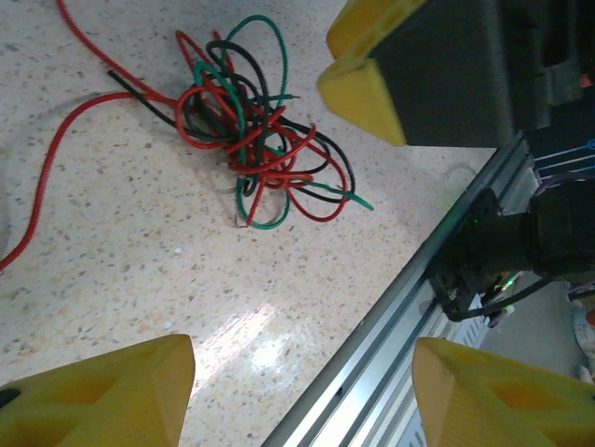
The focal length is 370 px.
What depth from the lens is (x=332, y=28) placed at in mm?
165

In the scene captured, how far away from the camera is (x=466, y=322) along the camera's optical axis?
39.7 centimetres

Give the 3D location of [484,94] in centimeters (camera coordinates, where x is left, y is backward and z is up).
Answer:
(-5.6, -10.8, 3.9)

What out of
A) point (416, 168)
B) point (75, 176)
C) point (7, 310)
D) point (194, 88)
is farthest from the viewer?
point (416, 168)

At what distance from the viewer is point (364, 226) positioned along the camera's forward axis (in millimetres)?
316

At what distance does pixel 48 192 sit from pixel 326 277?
185 millimetres

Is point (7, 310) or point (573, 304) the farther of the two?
point (573, 304)

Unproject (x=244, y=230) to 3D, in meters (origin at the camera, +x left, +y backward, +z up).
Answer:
(0.035, -0.240, -0.004)

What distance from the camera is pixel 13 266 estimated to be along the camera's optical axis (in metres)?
0.161

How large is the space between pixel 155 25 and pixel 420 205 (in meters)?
0.286

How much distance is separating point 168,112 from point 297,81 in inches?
4.65

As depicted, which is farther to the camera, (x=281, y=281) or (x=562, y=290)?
(x=562, y=290)

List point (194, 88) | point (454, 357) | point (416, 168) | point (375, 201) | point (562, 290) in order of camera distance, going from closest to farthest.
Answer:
point (454, 357) < point (194, 88) < point (375, 201) < point (416, 168) < point (562, 290)

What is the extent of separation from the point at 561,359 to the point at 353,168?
511 mm

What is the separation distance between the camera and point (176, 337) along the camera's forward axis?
8.6cm

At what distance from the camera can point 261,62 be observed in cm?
27.2

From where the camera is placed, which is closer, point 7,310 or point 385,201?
point 7,310

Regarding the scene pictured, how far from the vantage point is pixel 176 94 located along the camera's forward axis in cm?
22.4

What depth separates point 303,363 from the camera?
25.2 cm

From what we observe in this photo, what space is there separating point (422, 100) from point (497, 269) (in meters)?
0.338

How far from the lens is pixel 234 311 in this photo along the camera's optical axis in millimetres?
225

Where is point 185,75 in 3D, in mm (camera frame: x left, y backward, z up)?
(71, -230, 94)

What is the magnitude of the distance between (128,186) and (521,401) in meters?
0.194
